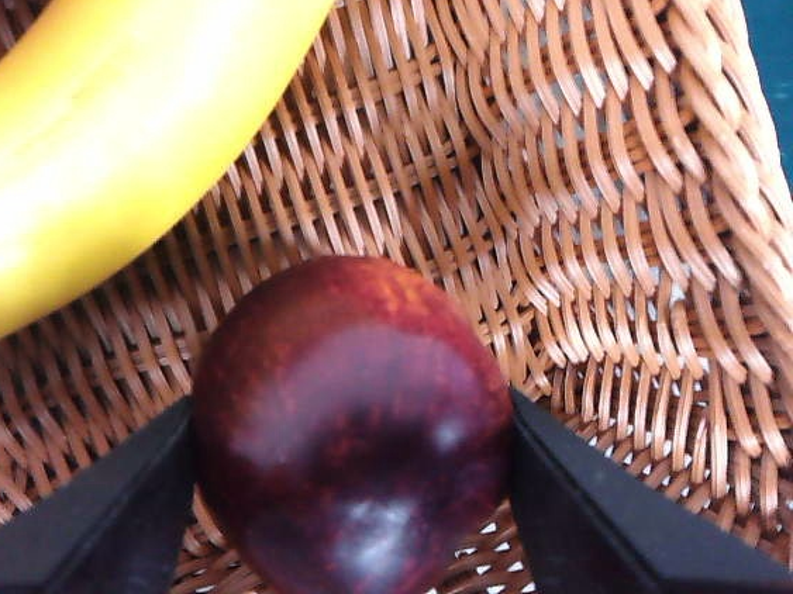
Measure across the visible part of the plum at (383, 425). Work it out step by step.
Actual size ≈ 5.1 cm
Edge pixels: (193, 425), (510, 425)
Apparent size = 510 − 193 = 317 px
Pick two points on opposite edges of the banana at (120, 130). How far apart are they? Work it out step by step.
Actual size ≈ 4.1 cm
Edge pixels: (23, 35), (195, 203)
Apparent size = √((195 − 23)² + (203 − 35)²) = 240 px
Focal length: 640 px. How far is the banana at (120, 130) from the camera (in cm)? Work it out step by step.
Depth = focal length × actual size / apparent size = 640 × 4.1 / 240 = 10.9 cm
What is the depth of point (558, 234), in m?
0.149
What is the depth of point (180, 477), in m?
0.103
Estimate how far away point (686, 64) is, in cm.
11.0
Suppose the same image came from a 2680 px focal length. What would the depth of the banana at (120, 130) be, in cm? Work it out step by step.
Depth = focal length × actual size / apparent size = 2680 × 4.1 / 240 = 45.8 cm
